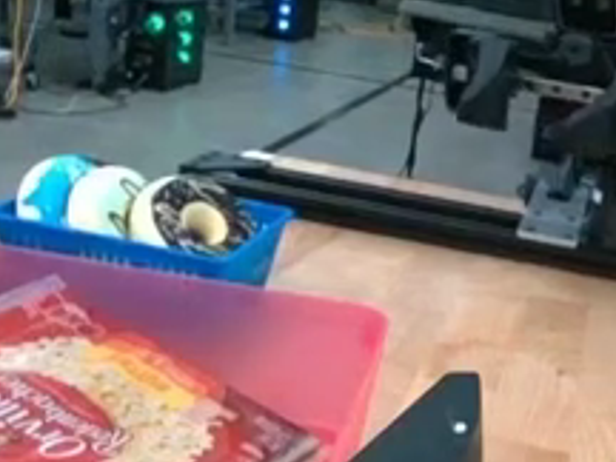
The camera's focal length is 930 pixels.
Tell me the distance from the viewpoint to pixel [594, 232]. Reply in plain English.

From the lens, pixel [594, 232] is about 73.0 centimetres away.

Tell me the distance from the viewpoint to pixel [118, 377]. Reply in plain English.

From the lens, pixel [118, 377] is about 42.5 centimetres away.

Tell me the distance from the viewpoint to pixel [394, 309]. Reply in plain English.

From the lens, pixel [394, 309] is about 63.1 centimetres away.

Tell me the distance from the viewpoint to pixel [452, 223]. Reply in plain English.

From the lens, pixel [452, 223] is about 75.8 centimetres away.

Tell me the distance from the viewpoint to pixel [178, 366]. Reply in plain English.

From the lens, pixel [178, 366] is about 43.6 centimetres away.

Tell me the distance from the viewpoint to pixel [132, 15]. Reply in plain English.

From the lens, pixel [132, 15] is about 481.7 centimetres away.

